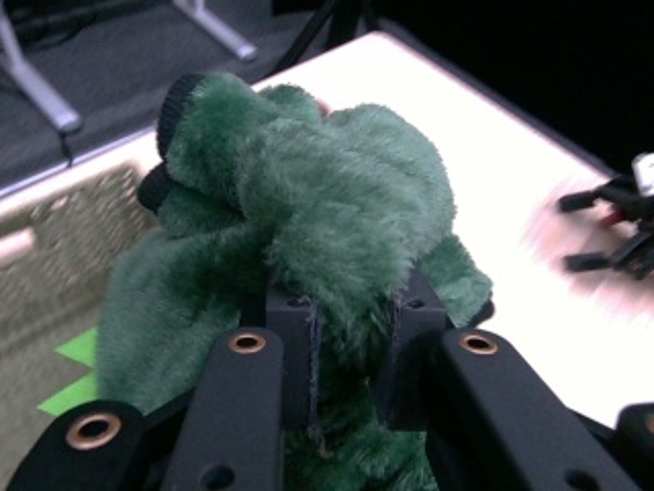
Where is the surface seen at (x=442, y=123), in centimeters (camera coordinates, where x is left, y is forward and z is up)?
(-16.3, 64.4, 17.3)

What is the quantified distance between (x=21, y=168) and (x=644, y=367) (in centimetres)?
148.7

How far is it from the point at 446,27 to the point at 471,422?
1624mm

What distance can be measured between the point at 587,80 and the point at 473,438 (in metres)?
1.324

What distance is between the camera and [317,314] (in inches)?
3.35

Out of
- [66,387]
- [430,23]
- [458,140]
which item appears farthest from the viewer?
[430,23]

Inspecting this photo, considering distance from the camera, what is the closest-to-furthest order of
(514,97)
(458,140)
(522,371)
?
(522,371) < (458,140) < (514,97)

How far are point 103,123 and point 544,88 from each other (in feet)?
4.405

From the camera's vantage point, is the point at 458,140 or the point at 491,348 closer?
the point at 491,348

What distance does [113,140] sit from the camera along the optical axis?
1.376 meters

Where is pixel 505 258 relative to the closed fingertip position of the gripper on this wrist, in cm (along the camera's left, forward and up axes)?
(-20.2, 40.9, -0.8)

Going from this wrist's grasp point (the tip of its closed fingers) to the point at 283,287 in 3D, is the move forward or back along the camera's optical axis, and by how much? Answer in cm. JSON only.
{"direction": "back", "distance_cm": 2.5}

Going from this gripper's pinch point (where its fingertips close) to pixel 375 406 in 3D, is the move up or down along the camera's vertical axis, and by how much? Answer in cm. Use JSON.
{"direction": "down", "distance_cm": 2.4}

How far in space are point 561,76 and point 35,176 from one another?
4.869 feet

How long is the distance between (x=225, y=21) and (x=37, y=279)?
1819 mm

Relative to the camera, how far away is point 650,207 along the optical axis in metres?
0.502

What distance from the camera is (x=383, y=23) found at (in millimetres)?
1689

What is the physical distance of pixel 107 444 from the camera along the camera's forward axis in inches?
2.07

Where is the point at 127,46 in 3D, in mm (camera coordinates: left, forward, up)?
(770, 1655, 770)

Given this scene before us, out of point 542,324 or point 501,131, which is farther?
point 501,131

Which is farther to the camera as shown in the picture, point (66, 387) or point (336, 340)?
point (66, 387)

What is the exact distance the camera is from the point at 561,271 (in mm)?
530

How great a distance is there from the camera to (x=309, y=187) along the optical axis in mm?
94

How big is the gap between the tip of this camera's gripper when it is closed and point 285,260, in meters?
0.027

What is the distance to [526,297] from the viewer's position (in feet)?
1.630

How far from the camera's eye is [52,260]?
1.164ft

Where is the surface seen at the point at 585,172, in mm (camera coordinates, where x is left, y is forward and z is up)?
(-361, 645, 102)
